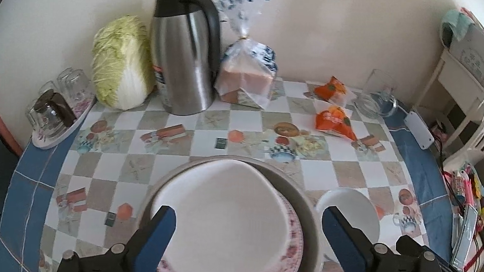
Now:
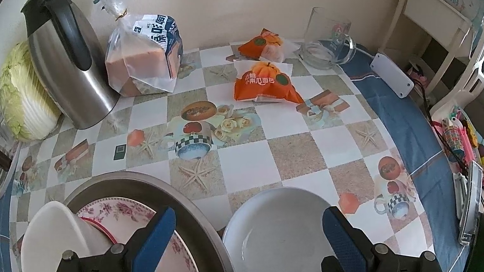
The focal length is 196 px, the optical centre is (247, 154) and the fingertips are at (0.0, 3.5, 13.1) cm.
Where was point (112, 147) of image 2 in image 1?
[213, 138]
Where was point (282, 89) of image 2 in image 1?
[345, 128]
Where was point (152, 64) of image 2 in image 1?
[261, 85]
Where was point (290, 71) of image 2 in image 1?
[350, 115]
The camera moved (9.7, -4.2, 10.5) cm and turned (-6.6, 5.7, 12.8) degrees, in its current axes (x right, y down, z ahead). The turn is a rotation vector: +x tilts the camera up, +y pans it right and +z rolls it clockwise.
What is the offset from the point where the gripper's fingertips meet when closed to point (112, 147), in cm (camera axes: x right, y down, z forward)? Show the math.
In image 1: (213, 138)
Lens distortion: too large to triangulate
Estimated depth ≈ 24.9 cm
Right of the camera ≈ -20.8 cm
Down from the camera ≈ -1.1 cm
From the fingertips = (right, down, depth) - fingertips = (-20.8, -1.1, 24.9) - (0.0, 3.5, 13.1) = (-20.8, -4.6, 11.8) cm
Between the fingers? no
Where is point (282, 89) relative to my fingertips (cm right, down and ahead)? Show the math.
In image 1: (345, 128)
Lens distortion: too large to triangulate
Estimated depth ≈ 27.2 cm
Right of the camera ≈ 5.0 cm
Down from the camera ≈ -9.5 cm
From the fingertips = (right, down, depth) - fingertips = (5.0, -9.5, 27.2) - (0.0, 3.5, 13.1) = (5.0, -13.0, 14.1) cm
Between the fingers? no
